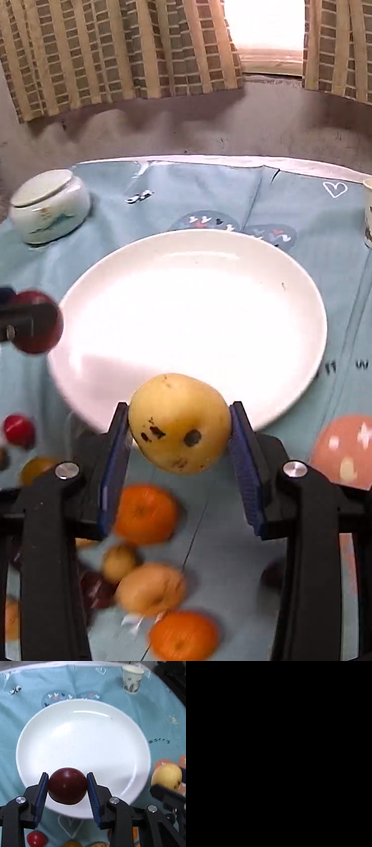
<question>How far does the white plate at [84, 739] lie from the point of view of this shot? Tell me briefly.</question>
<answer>26.8 centimetres.</answer>
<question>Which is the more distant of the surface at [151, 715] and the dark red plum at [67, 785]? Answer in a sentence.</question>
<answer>The surface at [151, 715] sits farther back.</answer>
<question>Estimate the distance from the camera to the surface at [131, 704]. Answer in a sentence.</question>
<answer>It's about 35.3 centimetres away.</answer>
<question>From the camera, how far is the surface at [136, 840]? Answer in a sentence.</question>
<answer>It's about 19.1 centimetres away.</answer>
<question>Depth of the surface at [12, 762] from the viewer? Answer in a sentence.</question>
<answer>The surface at [12, 762] sits about 21.7 centimetres away.</answer>
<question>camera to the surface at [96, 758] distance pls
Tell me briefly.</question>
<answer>Somewhere near 25.2 centimetres.</answer>
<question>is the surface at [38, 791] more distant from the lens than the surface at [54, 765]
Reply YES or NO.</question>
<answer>NO</answer>
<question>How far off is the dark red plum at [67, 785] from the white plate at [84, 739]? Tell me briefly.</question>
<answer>Roughly 16.8 centimetres.</answer>
